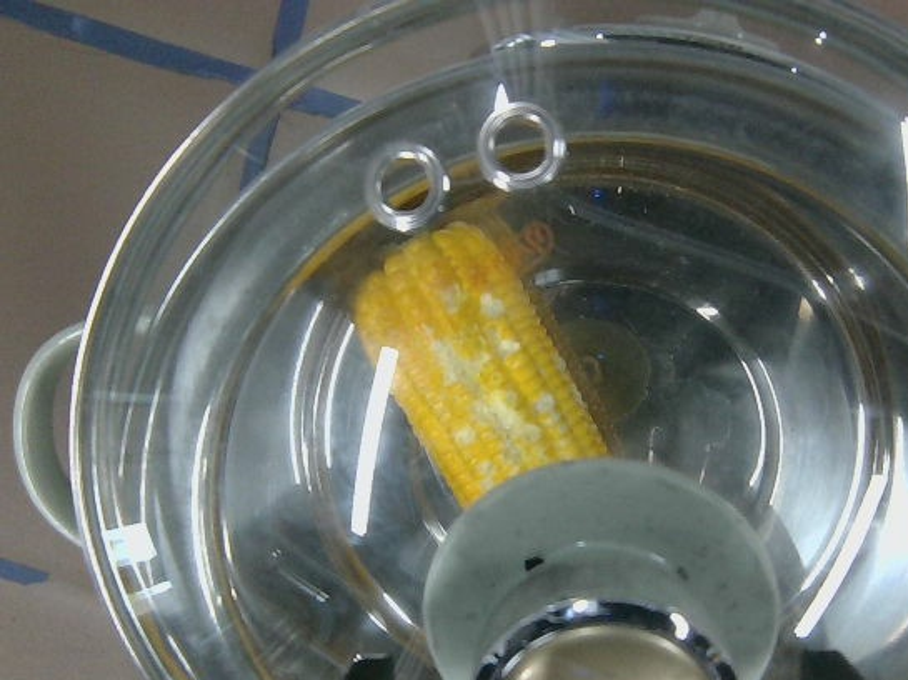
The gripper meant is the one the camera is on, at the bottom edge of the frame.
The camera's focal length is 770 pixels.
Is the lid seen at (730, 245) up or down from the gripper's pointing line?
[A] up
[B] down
[A] up
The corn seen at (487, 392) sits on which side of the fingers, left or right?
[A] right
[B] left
[B] left
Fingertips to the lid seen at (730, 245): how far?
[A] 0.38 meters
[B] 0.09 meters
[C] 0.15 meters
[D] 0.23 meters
[C] 0.15 meters
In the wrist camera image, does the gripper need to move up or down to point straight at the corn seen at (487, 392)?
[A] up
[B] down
[A] up
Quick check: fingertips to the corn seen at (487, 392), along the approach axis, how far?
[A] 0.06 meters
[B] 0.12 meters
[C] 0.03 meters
[A] 0.06 meters
